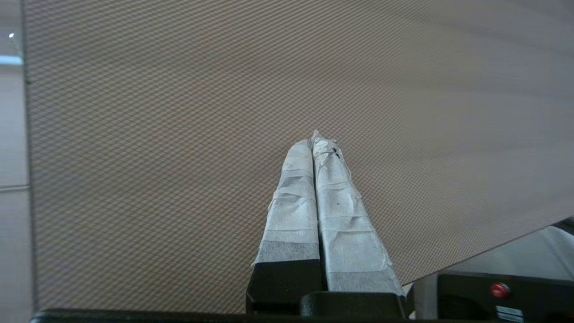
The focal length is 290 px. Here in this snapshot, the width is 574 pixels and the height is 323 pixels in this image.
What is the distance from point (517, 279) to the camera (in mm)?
523

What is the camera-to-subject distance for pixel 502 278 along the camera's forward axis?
545mm

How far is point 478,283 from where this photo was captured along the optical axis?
58.2 cm

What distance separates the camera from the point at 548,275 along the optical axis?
48.7 centimetres

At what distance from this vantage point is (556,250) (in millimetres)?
477

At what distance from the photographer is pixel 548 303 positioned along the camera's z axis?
49.3 centimetres

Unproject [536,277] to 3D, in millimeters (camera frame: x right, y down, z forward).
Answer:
(434, 203, 500)

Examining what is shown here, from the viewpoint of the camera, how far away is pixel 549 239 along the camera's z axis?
1.582 feet

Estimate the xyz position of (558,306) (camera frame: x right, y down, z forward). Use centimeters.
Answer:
(45.6, 24.4, 48.3)

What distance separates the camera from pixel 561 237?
470 mm

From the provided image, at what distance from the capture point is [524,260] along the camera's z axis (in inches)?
20.20
